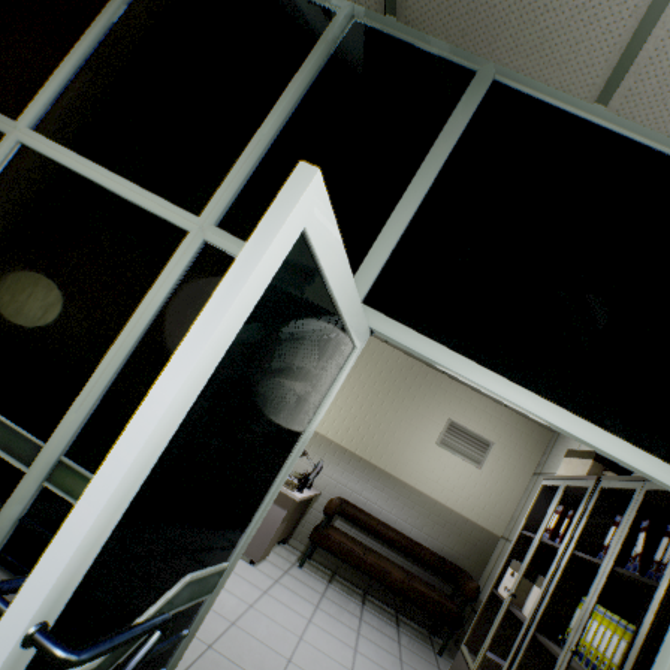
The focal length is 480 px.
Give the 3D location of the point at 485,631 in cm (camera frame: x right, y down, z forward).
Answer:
(127, 250, 373)

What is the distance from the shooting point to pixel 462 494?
21.7 ft

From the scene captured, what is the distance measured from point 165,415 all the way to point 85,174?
5.66 ft

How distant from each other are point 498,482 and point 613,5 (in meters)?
6.06

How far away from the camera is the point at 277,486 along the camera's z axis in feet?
5.74

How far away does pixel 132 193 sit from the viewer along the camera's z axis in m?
2.16

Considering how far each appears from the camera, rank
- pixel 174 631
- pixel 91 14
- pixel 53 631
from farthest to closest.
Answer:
pixel 91 14, pixel 174 631, pixel 53 631

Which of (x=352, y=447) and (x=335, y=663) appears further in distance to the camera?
(x=352, y=447)

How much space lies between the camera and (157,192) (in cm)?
219

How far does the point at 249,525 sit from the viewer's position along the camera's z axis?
5.61 ft

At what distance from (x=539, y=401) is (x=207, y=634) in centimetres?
279

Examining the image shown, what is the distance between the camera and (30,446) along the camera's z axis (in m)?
1.90

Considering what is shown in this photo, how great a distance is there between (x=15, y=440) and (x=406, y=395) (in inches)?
226

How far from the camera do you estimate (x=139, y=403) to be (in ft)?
6.28

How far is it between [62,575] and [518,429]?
6.85m

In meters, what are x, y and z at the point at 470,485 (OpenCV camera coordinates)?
(1.97, 2.20, 6.65)

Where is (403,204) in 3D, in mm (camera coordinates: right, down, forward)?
(287, -526, 2021)

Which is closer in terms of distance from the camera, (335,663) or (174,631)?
(174,631)

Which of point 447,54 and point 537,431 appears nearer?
point 447,54

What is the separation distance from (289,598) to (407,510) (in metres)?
2.55

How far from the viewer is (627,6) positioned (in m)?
1.69

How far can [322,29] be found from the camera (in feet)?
7.72

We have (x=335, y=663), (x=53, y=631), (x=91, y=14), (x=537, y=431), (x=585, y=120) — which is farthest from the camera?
(x=537, y=431)
